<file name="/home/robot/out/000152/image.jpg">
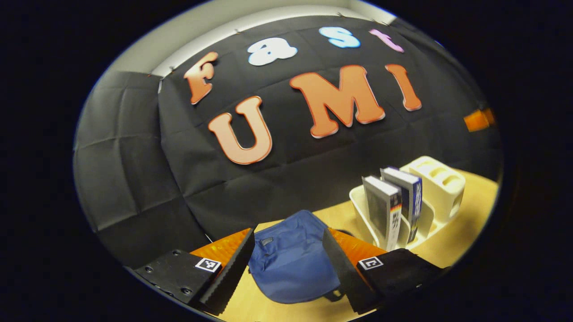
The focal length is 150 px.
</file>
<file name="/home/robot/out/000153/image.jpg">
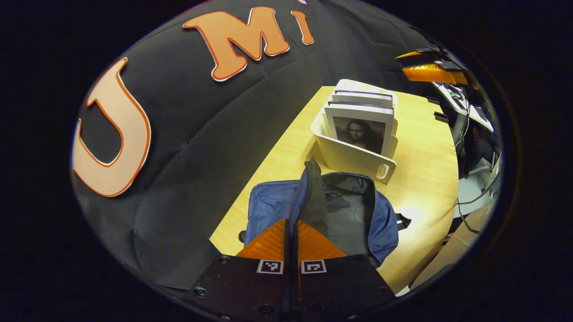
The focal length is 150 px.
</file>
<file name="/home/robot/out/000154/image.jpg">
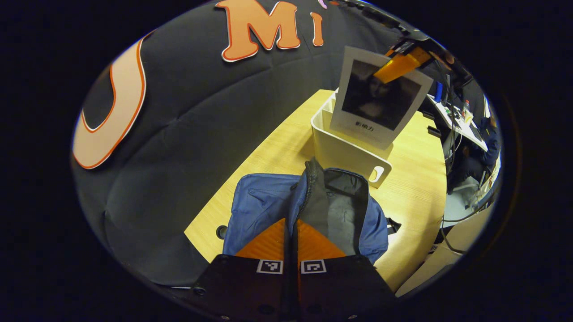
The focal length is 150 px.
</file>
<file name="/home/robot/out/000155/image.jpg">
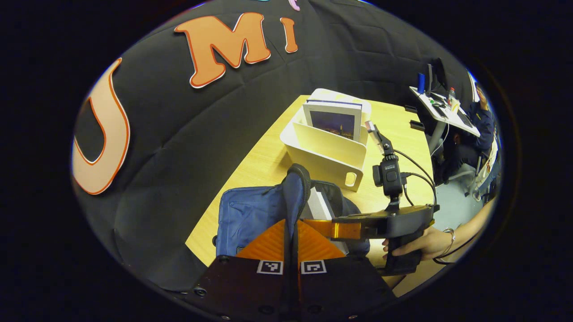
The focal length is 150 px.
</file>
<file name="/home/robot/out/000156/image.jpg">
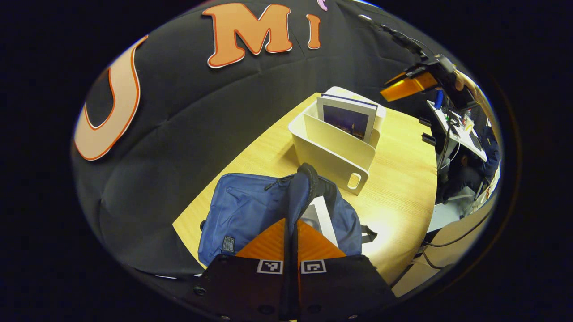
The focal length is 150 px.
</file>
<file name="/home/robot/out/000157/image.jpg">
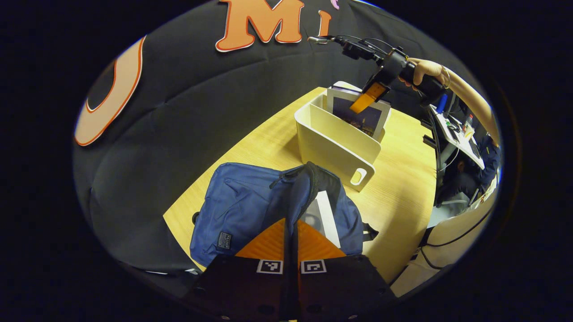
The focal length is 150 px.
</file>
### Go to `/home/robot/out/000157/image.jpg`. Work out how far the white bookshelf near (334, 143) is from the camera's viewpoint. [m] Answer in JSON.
{"value_m": 0.308}

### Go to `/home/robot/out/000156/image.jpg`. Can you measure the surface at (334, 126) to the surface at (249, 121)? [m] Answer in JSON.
{"value_m": 0.321}

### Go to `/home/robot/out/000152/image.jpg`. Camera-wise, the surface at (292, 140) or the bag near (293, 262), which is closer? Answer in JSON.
{"value": "bag near (293, 262)"}

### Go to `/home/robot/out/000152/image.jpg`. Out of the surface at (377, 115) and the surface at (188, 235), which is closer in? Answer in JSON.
{"value": "surface at (377, 115)"}

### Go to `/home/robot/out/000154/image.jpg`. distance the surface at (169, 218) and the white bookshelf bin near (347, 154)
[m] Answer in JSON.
{"value_m": 0.575}

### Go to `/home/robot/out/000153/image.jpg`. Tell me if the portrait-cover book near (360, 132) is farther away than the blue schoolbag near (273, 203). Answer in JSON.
{"value": false}

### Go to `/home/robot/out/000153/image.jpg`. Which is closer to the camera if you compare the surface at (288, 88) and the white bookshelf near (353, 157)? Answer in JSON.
{"value": "white bookshelf near (353, 157)"}

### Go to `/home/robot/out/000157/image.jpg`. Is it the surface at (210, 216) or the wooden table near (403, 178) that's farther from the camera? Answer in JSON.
{"value": "wooden table near (403, 178)"}

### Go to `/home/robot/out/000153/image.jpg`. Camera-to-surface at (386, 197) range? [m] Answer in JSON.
{"value_m": 0.334}

